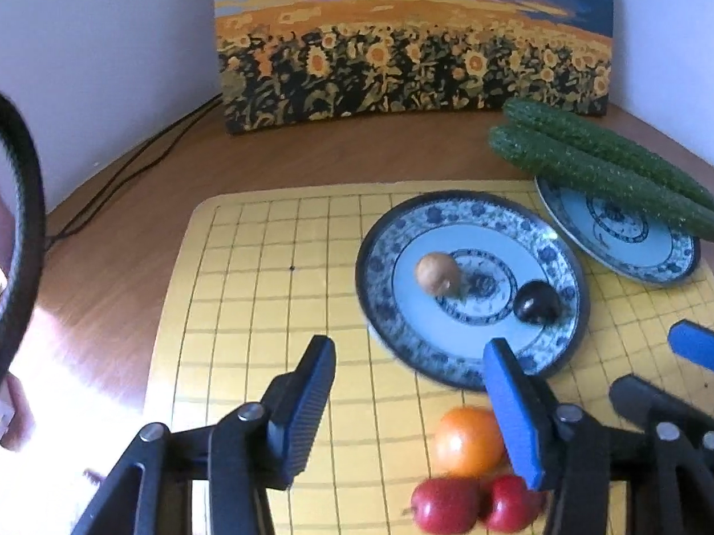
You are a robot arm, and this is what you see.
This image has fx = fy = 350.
Which of the small brown fruit and the blue-patterned plate is at the greater distance from the camera?
A) the small brown fruit B) the blue-patterned plate
-> B
Can you estimate how wide the small brown fruit actually is?
A) 2.8cm B) 5.8cm
-> A
So how far away from us is the dark plum in this picture?
A) 18.7cm B) 26.2cm
-> A
Range to the sunflower painting?
A) 29.2cm B) 42.4cm C) 20.2cm
-> A
